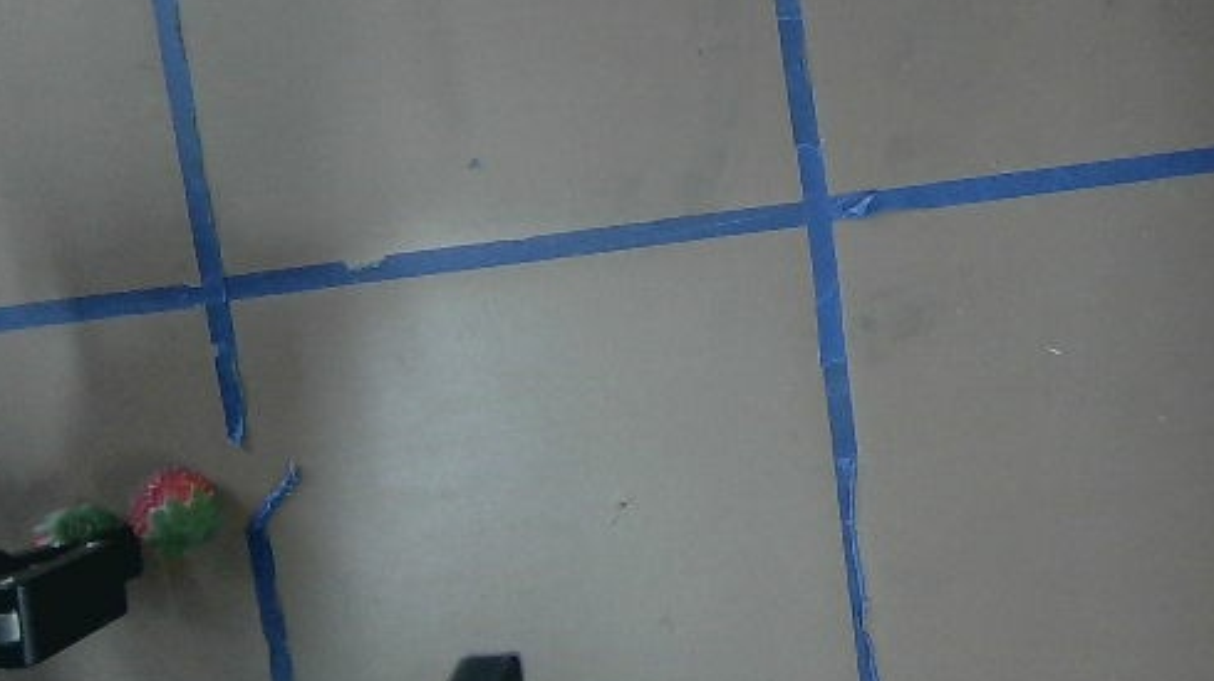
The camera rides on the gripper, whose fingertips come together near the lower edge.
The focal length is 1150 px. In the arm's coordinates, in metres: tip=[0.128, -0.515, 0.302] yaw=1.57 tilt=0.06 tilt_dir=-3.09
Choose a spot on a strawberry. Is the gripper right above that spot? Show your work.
Strawberry: at (174, 516)
Spot straight below the gripper: (823, 375)
Error right in the picture: about -0.248 m
Error up in the picture: about -0.046 m
Picture right, in the arm's axes = (cos(yaw), sin(yaw)) = (cos(1.57), sin(1.57)) = (0.001, 1.000)
Picture up, in the arm's axes = (-sin(yaw), cos(yaw)) = (-1.000, 0.001)
Move = error right * picture right + error up * picture up = -0.248 * (0.001, 1.000) + (-0.046) * (-1.000, 0.001) = (0.046, -0.248) m
Goal = tip + move = (0.128, -0.515) + (0.046, -0.248) = (0.174, -0.763) m
Length of the move = sqrt(0.046^2 + (-0.248)^2) = 0.252 m
Lined up (within 0.02 m)? 0.252 >= 0.02, so no
